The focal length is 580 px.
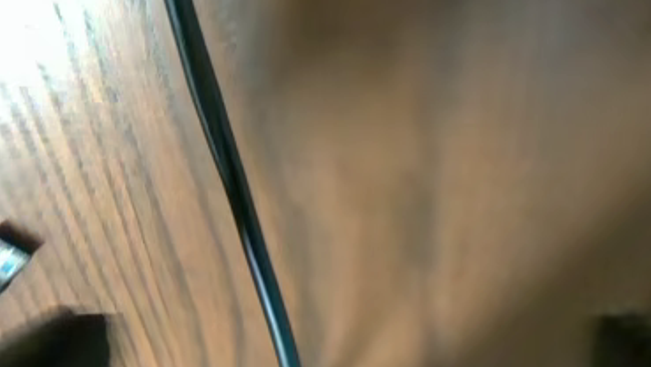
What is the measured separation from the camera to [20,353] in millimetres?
79

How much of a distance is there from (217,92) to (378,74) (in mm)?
42

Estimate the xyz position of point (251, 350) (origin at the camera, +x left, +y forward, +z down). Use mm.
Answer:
(25, 206, 58)

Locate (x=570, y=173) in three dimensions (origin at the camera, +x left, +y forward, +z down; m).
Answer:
(-0.079, 0.180, -0.003)

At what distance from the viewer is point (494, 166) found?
173 mm

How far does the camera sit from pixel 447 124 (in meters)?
0.161

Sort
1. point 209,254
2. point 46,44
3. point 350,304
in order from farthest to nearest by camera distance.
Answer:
point 350,304 > point 209,254 > point 46,44

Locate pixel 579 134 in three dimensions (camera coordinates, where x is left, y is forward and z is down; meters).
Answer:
(-0.078, 0.171, -0.015)

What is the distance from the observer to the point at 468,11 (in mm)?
142

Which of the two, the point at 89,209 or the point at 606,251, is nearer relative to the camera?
the point at 89,209

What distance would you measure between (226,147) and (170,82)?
0.93 inches

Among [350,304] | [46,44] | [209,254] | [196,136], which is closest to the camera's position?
[46,44]

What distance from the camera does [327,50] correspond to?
5.61 inches

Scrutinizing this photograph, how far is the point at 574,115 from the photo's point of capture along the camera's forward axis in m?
0.166

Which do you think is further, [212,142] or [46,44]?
[212,142]

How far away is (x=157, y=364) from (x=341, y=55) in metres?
0.127

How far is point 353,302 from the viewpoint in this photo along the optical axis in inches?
7.87

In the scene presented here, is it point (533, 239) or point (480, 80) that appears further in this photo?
point (533, 239)

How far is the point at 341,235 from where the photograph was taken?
7.11 inches

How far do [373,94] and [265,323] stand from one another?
0.299ft

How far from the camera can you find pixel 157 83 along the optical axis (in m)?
0.141

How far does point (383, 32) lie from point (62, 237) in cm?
10.5
